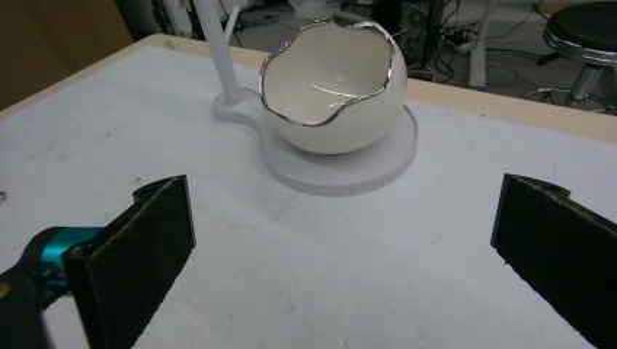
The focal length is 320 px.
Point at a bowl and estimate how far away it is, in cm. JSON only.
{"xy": [332, 76], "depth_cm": 33.4}
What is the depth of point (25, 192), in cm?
34.3
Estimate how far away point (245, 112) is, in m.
0.378
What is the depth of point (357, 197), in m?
0.289
